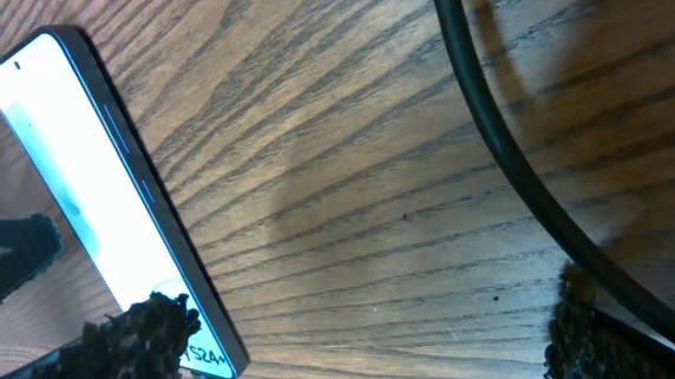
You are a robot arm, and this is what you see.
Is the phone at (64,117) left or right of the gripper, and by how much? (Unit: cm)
Left by 11.8 centimeters
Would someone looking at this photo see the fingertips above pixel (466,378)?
Yes
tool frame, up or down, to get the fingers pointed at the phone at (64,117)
Up
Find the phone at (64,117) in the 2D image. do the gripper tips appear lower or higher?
Lower
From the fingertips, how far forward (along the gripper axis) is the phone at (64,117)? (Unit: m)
0.067 meters
